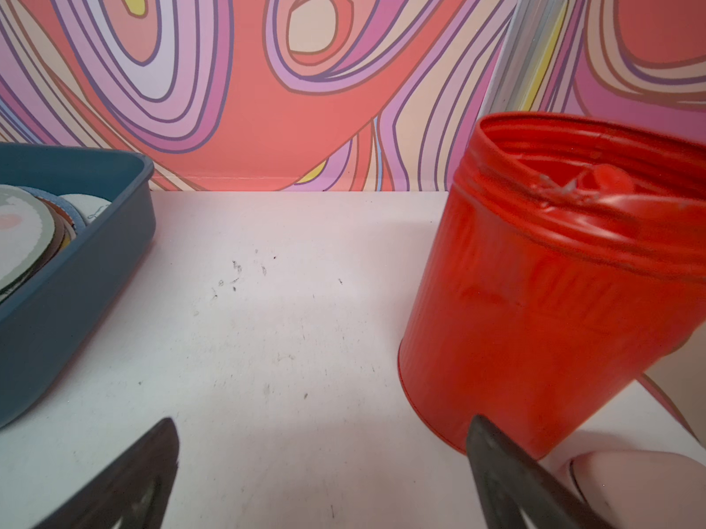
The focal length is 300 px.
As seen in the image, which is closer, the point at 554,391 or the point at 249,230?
the point at 554,391

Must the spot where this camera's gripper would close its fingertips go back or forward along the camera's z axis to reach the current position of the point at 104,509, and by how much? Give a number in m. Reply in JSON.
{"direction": "back", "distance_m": 0.036}

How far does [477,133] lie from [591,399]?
0.12 m

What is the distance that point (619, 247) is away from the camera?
0.339 feet

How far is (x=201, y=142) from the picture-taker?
1.268ft

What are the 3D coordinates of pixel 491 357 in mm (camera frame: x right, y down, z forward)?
(63, 40, 143)

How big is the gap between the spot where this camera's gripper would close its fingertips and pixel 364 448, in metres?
0.10

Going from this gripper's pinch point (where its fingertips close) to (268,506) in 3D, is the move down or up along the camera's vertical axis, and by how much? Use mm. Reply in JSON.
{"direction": "down", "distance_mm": 62}

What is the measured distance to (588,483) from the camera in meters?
0.16

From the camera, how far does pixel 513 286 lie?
125 mm

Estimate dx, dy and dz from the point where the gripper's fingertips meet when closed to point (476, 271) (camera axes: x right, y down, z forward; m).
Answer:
(0.061, -0.047, 0.040)

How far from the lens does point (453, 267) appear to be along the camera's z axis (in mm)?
147

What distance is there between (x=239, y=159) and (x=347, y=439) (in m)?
0.37

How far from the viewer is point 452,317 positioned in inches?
5.98

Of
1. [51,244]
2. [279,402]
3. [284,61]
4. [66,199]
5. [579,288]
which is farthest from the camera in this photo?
[284,61]

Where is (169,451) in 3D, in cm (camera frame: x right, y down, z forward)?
(-5.6, 5.3, 8.5)

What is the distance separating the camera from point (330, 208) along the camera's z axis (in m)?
0.39

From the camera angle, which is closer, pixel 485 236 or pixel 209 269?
pixel 485 236

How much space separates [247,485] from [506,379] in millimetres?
138

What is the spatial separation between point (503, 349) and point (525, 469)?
7.1cm

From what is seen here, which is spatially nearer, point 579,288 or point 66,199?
point 579,288

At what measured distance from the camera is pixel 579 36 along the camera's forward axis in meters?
0.40

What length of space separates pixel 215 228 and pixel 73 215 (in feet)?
0.42

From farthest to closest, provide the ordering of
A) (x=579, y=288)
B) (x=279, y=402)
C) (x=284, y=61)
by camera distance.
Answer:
(x=284, y=61), (x=279, y=402), (x=579, y=288)

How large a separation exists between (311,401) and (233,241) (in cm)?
18.6

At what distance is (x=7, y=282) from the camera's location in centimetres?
19.0

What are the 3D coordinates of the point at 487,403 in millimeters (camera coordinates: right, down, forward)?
(68, 66, 159)
